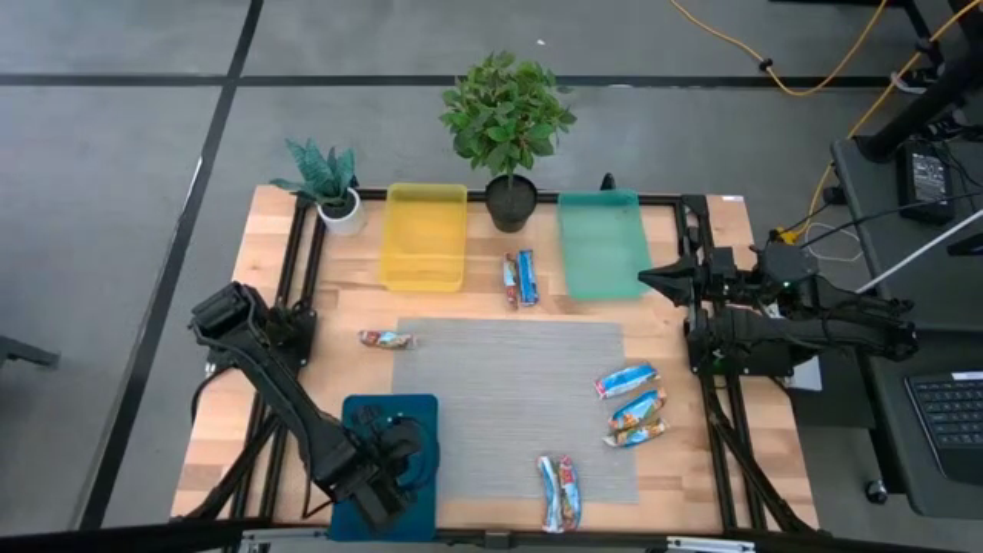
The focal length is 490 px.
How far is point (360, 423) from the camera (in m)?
0.82
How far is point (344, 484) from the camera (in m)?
0.66
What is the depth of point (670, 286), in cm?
76.2
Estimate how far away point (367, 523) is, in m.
0.66
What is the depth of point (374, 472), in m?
0.67
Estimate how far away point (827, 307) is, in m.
0.74
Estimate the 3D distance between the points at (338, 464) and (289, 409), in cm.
9.6
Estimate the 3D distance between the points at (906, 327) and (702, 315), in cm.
35.4
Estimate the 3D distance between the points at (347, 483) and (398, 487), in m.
0.13
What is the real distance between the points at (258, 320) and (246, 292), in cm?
4.7
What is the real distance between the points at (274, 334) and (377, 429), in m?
0.27
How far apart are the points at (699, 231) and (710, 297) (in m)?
0.11
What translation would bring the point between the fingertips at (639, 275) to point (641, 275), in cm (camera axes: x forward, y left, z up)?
-0.6, -0.1, 0.0
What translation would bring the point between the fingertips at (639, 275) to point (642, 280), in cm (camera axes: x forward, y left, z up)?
-0.4, -0.4, -0.7
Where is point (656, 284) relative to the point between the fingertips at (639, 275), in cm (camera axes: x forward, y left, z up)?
-0.8, -2.4, -1.5
